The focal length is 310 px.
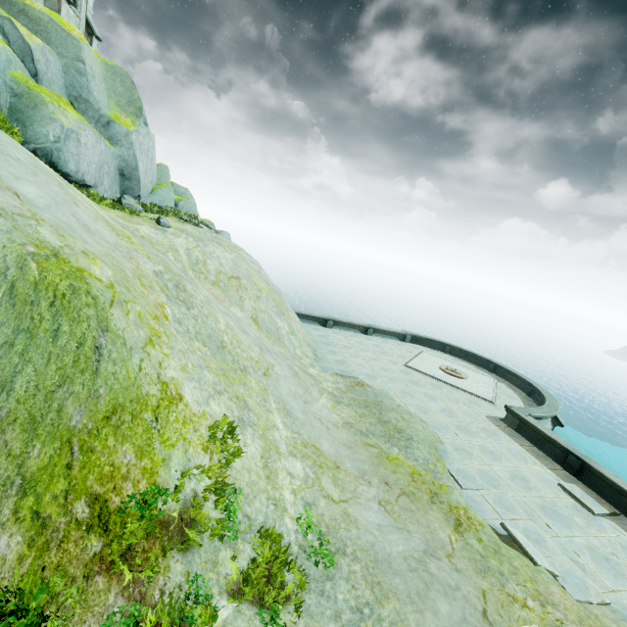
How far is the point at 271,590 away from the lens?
5.12m

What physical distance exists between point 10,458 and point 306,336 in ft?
50.5

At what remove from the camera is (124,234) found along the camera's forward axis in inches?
333

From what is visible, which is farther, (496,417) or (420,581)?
(496,417)

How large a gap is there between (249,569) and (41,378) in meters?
4.61

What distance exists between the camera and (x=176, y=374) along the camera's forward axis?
6266mm

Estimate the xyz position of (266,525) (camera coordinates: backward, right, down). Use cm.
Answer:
(-605, -90, 409)

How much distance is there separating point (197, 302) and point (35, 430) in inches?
201

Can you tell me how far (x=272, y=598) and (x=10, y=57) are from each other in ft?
60.4

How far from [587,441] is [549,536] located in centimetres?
4870

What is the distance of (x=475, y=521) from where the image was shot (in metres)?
8.44

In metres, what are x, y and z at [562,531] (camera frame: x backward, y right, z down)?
(-9.75, 7.75, 6.78)

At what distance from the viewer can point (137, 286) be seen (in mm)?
6750

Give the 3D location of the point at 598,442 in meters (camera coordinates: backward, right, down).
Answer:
(-44.59, 40.48, 18.33)

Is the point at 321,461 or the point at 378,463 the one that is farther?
the point at 378,463

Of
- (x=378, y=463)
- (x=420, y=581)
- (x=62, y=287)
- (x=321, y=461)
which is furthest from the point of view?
(x=378, y=463)

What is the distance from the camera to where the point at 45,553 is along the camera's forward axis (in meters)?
4.07

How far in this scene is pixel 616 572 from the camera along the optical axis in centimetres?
872

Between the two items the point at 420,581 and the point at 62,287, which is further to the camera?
the point at 420,581

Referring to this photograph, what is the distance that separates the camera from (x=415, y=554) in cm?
698

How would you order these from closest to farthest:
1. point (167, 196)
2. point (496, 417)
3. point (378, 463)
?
point (378, 463) < point (496, 417) < point (167, 196)

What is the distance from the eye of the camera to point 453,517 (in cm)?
834

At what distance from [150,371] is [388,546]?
6316mm
